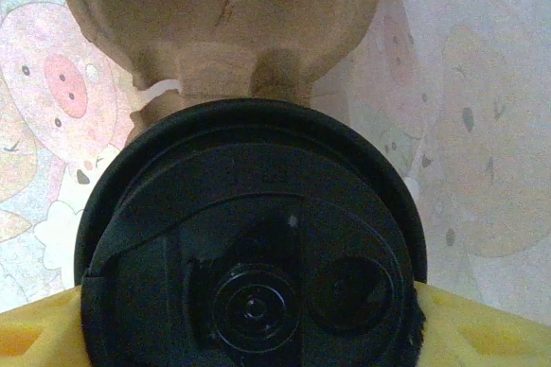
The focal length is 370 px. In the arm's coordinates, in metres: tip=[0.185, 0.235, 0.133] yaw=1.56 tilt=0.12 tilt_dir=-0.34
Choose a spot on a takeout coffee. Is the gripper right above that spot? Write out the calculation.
Takeout coffee: at (253, 268)
Spot straight below the gripper: (249, 305)
Error right in the image ~ 0.001 m
Error up in the image ~ 0.016 m
Image right, in the arm's axes = (cos(yaw), sin(yaw)) = (cos(1.56), sin(1.56)) = (0.011, 1.000)
Image up, in the arm's axes = (-sin(yaw), cos(yaw)) = (-1.000, 0.011)
Move = error right * image right + error up * image up = 0.001 * (0.011, 1.000) + 0.016 * (-1.000, 0.011) = (-0.016, 0.001) m
New position = tip + move = (0.185, 0.235) + (-0.016, 0.001) = (0.169, 0.236) m
Length of the move = sqrt((-0.016)**2 + 0.001**2) = 0.016 m
Lined up (within 0.02 m)? 0.016 < 0.02, so yes
